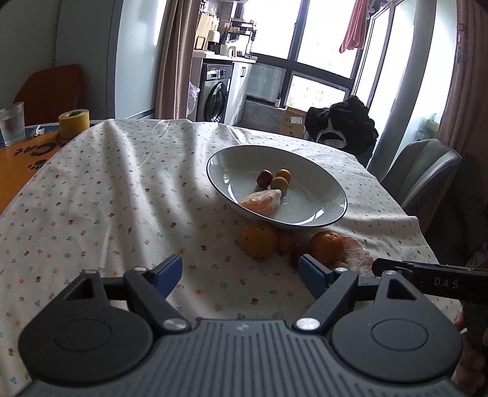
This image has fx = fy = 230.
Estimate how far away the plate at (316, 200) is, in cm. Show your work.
Physical size: about 20.0 cm
Edge pixels: (206, 169), (347, 205)
Size in pixels = sqrt((347 - 206)^2 + (205 - 169)^2) = 146 px
Distance = focal length * physical size / size in pixels = 230 * 20.0 / 146 = 31.5 cm
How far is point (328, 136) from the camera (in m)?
1.20
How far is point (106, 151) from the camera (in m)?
0.36
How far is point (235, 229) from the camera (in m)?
0.27
